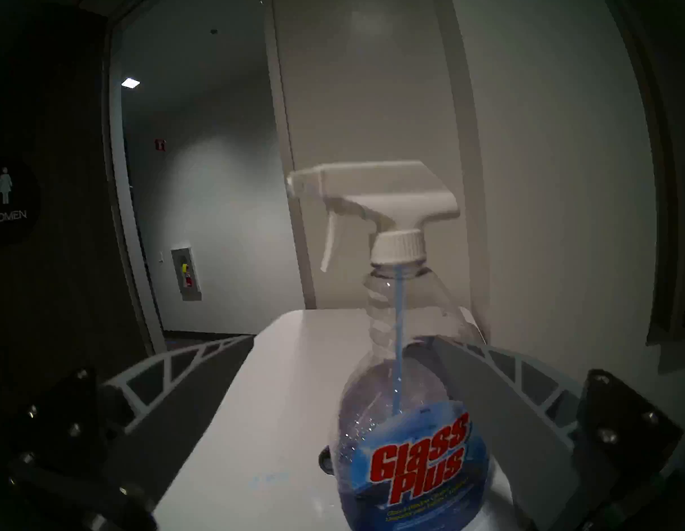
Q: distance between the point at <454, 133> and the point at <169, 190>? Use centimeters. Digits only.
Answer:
323.5
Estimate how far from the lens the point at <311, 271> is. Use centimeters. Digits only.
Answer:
81.5
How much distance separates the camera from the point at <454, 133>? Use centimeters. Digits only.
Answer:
62.7
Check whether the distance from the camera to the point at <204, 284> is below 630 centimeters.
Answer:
Yep
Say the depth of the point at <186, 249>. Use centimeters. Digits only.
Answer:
302.0
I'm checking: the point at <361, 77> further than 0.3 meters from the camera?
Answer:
Yep
